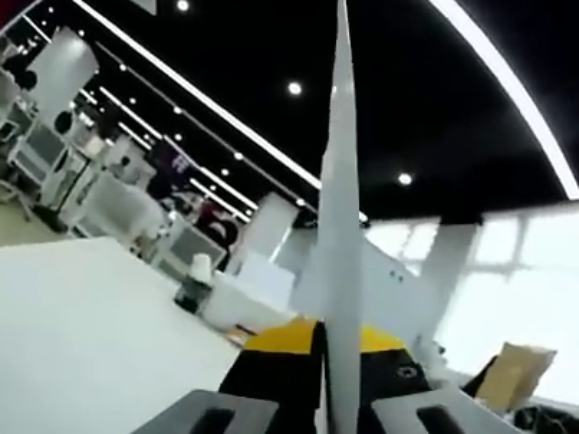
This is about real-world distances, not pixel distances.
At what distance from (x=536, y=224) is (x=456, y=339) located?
1380mm

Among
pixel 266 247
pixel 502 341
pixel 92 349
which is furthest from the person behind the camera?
pixel 266 247

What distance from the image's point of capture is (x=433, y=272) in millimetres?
3220

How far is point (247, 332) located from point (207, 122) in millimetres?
4937

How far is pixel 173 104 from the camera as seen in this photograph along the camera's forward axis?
5105 mm

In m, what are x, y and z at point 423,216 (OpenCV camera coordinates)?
(1.906, 0.022, 4.055)

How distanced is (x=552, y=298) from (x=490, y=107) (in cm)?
171.8

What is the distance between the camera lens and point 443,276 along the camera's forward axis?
304.1 centimetres

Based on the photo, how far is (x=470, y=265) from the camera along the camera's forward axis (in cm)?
279.9

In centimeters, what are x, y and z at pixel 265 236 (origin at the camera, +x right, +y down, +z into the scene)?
(-41.9, 33.6, 521.5)

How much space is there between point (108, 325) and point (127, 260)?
0.537 m

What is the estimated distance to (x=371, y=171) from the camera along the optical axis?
3.879m

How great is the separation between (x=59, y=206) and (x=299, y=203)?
3937mm

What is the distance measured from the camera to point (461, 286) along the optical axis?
2730 mm

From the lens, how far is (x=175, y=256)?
231.0cm

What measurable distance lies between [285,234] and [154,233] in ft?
10.791

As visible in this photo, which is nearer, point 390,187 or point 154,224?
point 154,224

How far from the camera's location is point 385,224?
4.746 m

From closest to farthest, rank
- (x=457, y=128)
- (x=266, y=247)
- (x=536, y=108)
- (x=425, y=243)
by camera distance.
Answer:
(x=536, y=108) < (x=457, y=128) < (x=425, y=243) < (x=266, y=247)

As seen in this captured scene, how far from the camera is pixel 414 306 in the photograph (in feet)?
4.999

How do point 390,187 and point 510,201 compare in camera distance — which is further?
point 390,187

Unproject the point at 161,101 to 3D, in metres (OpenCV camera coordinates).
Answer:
(-2.532, -2.149, 5.200)

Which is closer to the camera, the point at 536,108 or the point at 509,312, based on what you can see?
the point at 536,108
